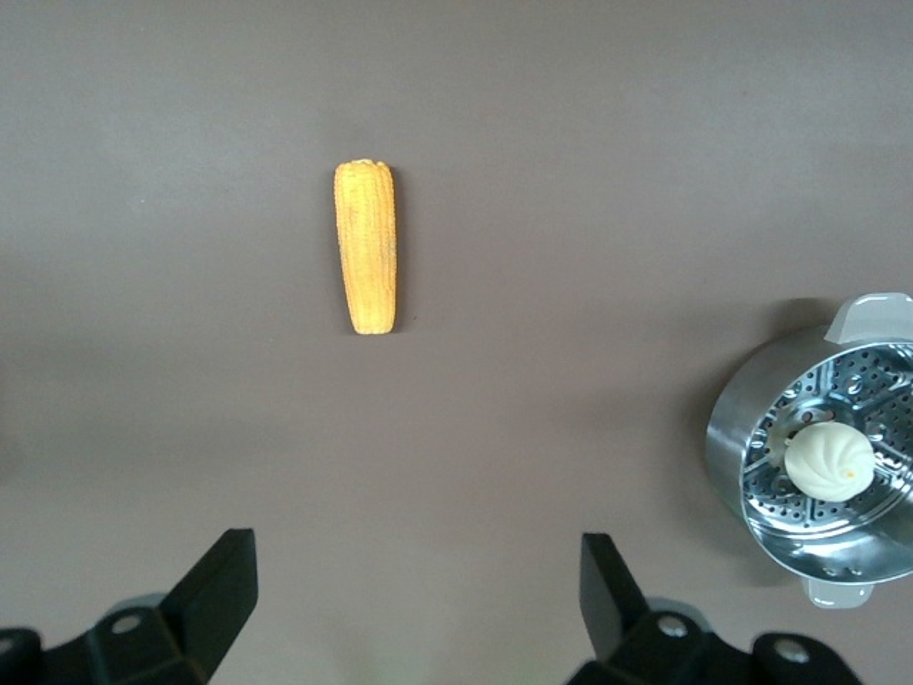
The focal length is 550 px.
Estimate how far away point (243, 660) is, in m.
0.63
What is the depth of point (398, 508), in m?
0.59
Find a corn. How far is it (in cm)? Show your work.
Location: (363, 184)
Edges: (361, 160), (374, 333)
Span in pixels = sqrt((374 - 361)**2 + (333 - 160)**2) = 173 px
Physical span ~ 15.3 cm
Distance = focal length * physical span / span in pixels = 550 * 15.3 / 173 = 48.6 cm
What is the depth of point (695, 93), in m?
0.49
